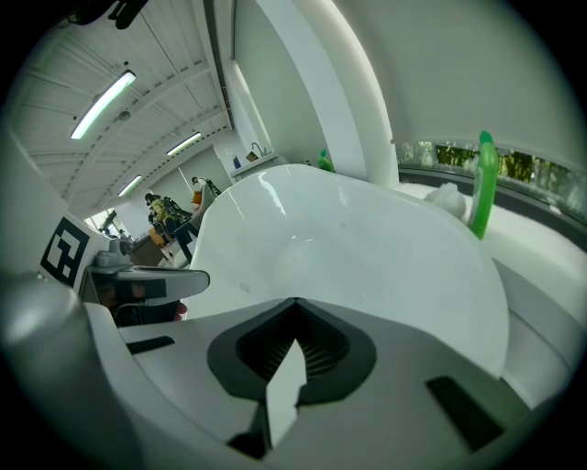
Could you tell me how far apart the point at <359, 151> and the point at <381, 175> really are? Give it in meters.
Looks like 0.133 m.
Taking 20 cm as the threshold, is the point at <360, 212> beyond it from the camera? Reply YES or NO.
YES
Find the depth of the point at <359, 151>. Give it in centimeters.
Somewhere near 41.8 cm.
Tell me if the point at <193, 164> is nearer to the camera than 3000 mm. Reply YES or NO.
NO
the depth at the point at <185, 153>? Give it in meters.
Looks like 3.767 m.
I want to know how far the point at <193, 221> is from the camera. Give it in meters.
It's about 0.702 m away.
